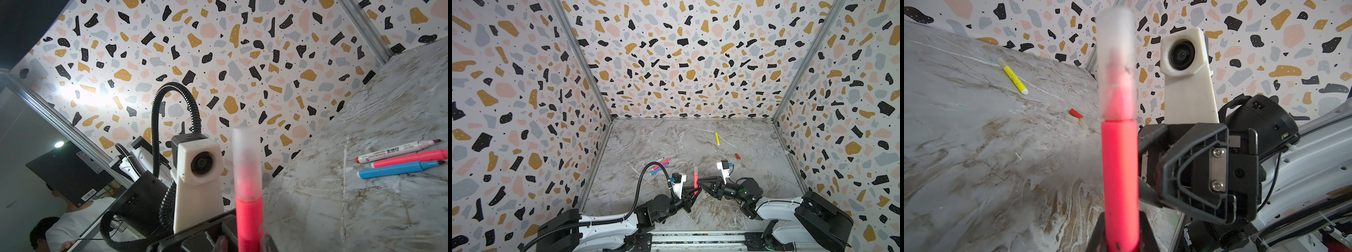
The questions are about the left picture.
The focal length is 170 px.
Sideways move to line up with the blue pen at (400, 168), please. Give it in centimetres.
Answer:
26.3 centimetres to the right.
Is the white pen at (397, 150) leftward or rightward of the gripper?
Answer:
Right.
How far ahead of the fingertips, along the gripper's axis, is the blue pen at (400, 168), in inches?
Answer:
7.0 inches.
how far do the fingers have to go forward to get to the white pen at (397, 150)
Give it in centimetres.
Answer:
21.3 centimetres.
